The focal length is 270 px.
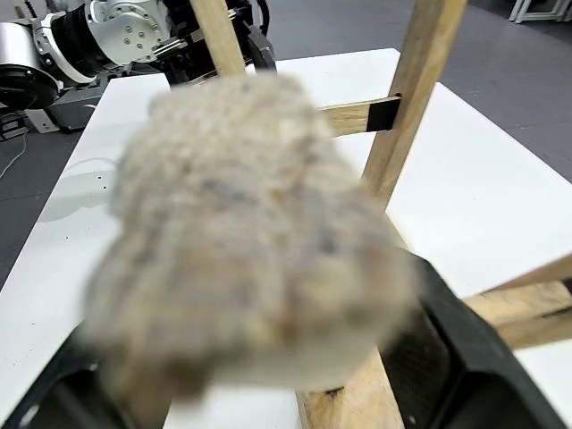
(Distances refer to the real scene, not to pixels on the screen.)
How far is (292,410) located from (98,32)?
0.388 meters

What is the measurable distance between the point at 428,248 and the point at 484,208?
0.103m

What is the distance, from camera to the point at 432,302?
0.063m

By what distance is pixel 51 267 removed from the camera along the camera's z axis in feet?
0.996

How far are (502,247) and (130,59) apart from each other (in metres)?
0.447

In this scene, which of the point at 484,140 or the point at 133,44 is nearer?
the point at 133,44

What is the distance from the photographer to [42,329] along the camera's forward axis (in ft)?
0.842

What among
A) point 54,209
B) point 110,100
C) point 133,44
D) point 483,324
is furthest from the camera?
point 110,100

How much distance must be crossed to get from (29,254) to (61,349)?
34.9cm

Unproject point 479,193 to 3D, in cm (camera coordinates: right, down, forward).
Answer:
(25.1, -4.9, 34.9)

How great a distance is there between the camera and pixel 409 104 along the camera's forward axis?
164mm

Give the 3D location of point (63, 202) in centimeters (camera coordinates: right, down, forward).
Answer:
(-30.1, -3.9, 37.0)

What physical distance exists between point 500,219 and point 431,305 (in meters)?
0.339

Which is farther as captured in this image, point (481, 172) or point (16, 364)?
point (481, 172)

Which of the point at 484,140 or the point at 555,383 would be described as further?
the point at 484,140

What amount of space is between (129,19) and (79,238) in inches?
9.64

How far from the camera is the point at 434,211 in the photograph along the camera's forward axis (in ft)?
1.092

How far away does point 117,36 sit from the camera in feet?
0.891

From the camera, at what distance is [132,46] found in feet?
0.915

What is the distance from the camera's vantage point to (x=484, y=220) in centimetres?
32.0

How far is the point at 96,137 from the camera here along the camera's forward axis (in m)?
0.477

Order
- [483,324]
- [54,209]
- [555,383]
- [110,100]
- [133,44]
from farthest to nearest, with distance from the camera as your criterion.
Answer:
[110,100] → [54,209] → [133,44] → [555,383] → [483,324]

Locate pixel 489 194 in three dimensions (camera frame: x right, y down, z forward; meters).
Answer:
(0.262, -0.047, 0.347)
